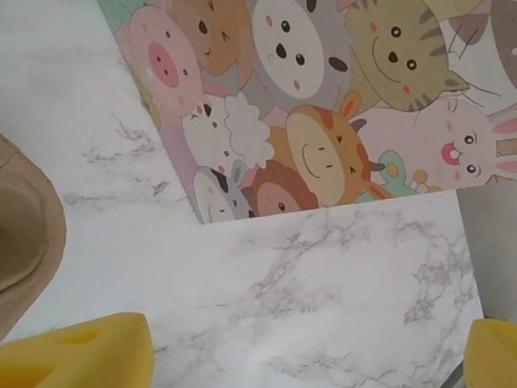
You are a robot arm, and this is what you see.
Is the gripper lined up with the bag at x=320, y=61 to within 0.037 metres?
Yes
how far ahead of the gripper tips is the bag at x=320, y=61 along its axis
14.4 centimetres
